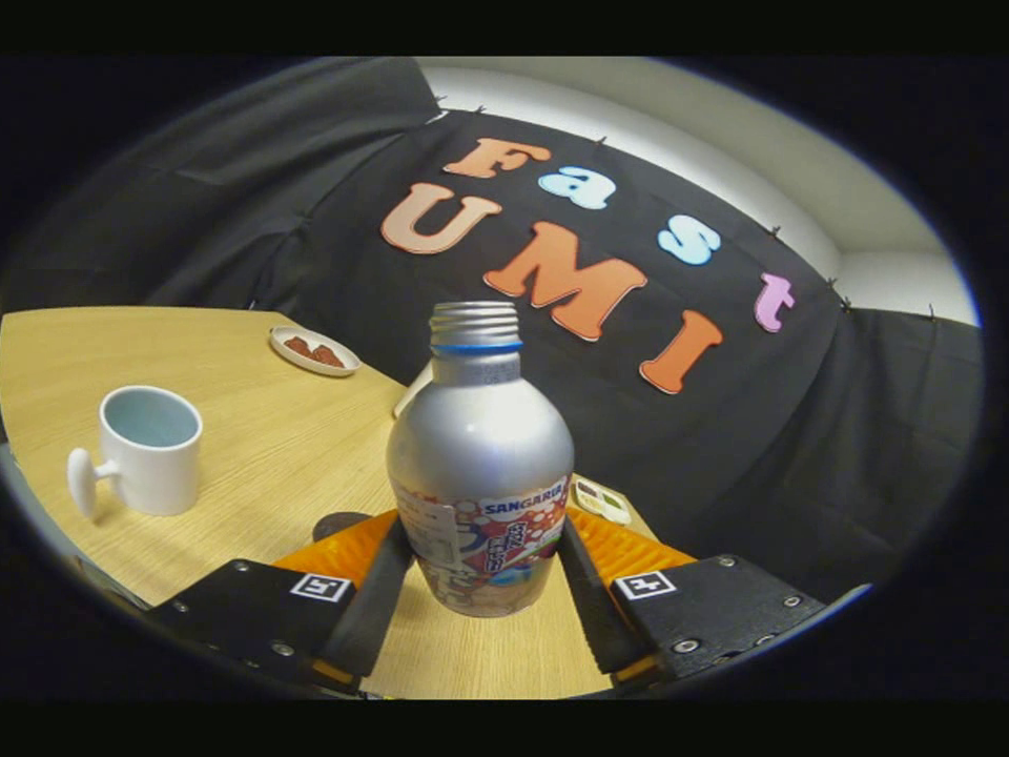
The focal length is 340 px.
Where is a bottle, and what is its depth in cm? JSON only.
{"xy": [480, 437], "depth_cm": 10.0}
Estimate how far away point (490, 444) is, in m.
0.099
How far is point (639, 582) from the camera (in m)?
0.071
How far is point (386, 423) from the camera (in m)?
0.647
